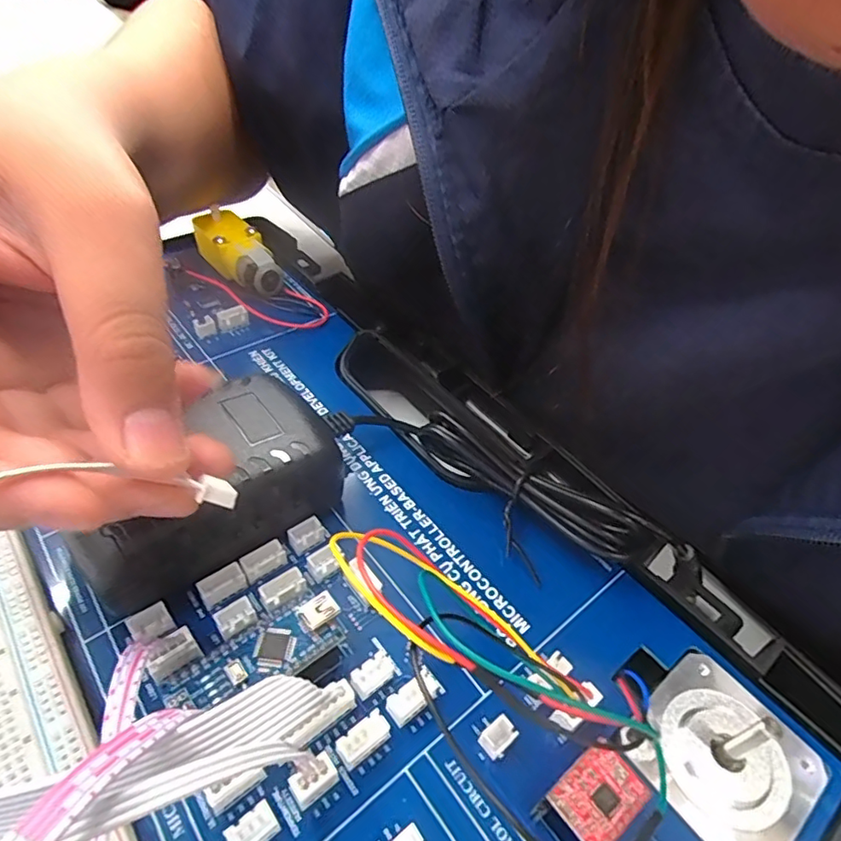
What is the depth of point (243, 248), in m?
0.266
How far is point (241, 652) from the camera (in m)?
0.139
